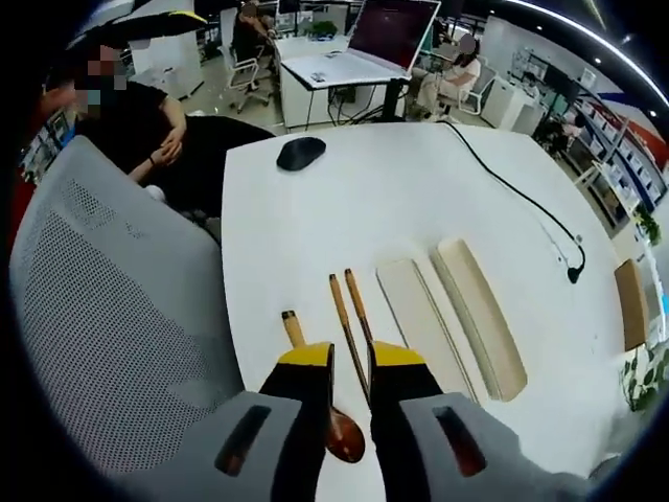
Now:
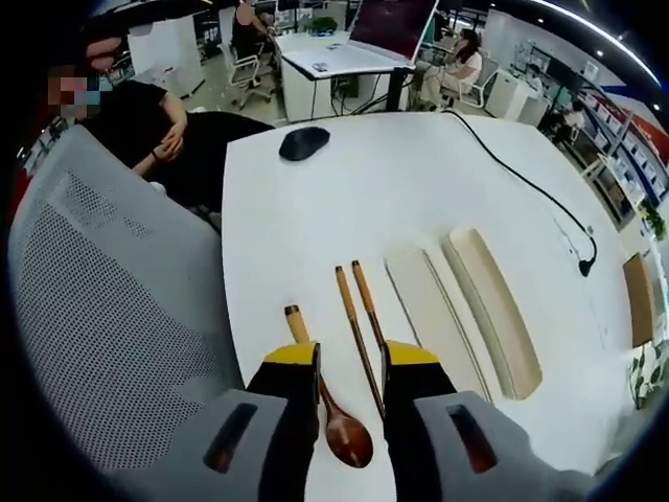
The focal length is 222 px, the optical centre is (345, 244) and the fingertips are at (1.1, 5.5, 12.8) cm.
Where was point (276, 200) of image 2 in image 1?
[273, 209]
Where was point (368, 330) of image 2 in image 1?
[359, 334]
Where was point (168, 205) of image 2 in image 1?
[166, 212]
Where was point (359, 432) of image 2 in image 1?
[351, 429]
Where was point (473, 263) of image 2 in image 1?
[459, 272]
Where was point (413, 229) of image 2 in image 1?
[404, 239]
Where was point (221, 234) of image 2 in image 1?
[220, 241]
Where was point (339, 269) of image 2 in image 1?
[332, 277]
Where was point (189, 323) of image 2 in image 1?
[187, 327]
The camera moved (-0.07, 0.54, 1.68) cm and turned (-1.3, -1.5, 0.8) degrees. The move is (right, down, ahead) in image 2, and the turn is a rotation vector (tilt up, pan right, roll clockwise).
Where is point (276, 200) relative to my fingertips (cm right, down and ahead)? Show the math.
Same point in image 1: (273, 209)
Lens distortion: small
With the camera's turn undone = (273, 209) rotated by (1.3, 1.5, -0.8) degrees = (279, 205)
Shift in y = 205 − 200 = 5 px, too small to triangulate
Depth by eye ≈ 30.0 cm
Right of the camera ≈ -9.9 cm
Down from the camera ≈ -6.3 cm
From the fingertips = (right, down, depth) − fingertips = (-9.9, -6.3, 30.0) − (1.1, 5.5, 12.8) = (-11.0, -11.8, 17.2) cm
Would closing now pinch that exact spot? no
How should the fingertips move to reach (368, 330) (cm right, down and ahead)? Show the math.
Same point in image 1: (359, 334)
Lens distortion: small
With the camera's turn undone = (359, 334) rotated by (1.3, 1.5, -0.8) degrees = (366, 328)
Shift in x = 366 − 368 = -2 px, too small to triangulate
Depth by eye ≈ 21.3 cm
Right of the camera ≈ 2.3 cm
Down from the camera ≈ 8.8 cm
From the fingertips = (right, down, depth) − fingertips = (2.3, 8.8, 21.3) − (1.1, 5.5, 12.8) = (1.2, 3.3, 8.5) cm
Would closing now pinch that exact spot? no
